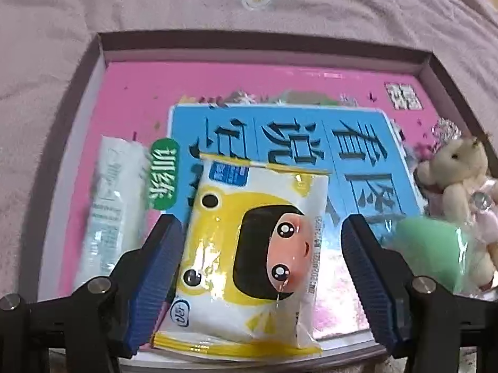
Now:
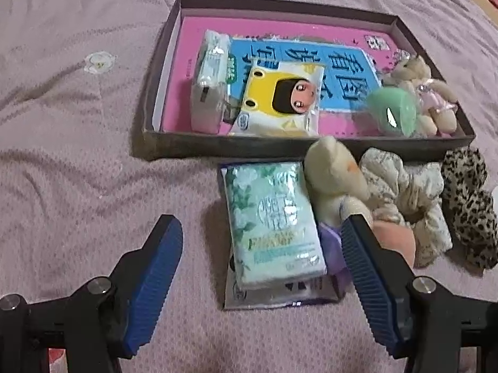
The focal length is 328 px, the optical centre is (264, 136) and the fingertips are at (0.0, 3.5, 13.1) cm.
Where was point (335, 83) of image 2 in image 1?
[344, 191]
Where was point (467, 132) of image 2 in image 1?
out of view
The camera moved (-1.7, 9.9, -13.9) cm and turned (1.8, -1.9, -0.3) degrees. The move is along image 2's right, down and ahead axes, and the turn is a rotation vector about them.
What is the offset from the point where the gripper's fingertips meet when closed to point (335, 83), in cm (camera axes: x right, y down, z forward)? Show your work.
Same point in image 1: (344, 191)
Lens distortion: small
Corrected for the turn = (344, 191) rotated by (-1.8, 1.9, 0.3) degrees = (356, 203)
Disparity in y = 203 - 83 = 120 px
Pixels from centre = 203 - 136 = 67 px
Depth = (focal length * move down - pixels from centre * move ahead) / disparity = (328 * 9.9 - 67 * (-13.9)) / 120 = (3247.2 - (-931.3)) / 120 = 4178.5 / 120 = 34.8 cm
Right of the camera ≈ 7.7 cm
Down from the camera ≈ -5.8 cm
From the fingertips = (right, down, depth) - fingertips = (7.7, -5.8, 34.8) - (0.0, 3.5, 13.1) = (7.7, -9.3, 21.7) cm
Would closing now pinch that exact spot? no
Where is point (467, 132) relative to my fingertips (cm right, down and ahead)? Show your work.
Same point in image 1: out of view, so can't triangulate
Depth ≈ 28.4 cm
Right of the camera ≈ 20.5 cm
Down from the camera ≈ -0.4 cm
From the fingertips = (right, down, depth) - fingertips = (20.5, -0.4, 28.4) - (0.0, 3.5, 13.1) = (20.5, -3.9, 15.3) cm
Would closing now pinch that exact spot? no
